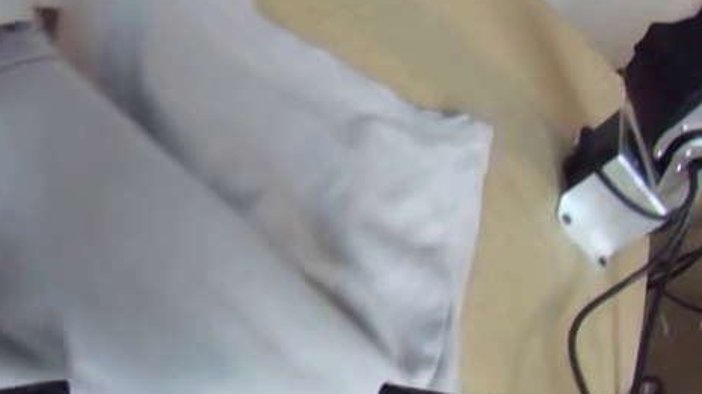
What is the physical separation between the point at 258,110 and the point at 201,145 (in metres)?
0.038

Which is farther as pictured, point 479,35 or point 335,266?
point 479,35

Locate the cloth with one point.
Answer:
[138, 257]

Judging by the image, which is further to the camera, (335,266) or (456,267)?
(456,267)

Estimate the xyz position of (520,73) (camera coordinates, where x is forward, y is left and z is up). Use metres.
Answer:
(0.397, -0.138, 0.100)

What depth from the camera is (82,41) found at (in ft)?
0.712

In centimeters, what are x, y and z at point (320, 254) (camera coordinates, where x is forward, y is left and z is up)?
(22.1, 1.3, -2.4)

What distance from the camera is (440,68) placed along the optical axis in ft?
1.111

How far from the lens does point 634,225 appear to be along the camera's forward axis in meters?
0.308

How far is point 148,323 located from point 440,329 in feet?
0.433

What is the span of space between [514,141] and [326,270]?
18.6 centimetres

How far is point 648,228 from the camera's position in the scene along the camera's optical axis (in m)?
0.305

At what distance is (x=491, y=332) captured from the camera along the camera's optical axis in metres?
0.250

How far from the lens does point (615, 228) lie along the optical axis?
1.033 ft

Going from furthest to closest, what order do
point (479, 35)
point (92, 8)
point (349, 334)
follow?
1. point (479, 35)
2. point (92, 8)
3. point (349, 334)

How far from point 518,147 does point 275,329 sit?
0.746ft

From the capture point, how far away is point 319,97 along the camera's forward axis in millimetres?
269

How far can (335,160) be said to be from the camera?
25.2 cm
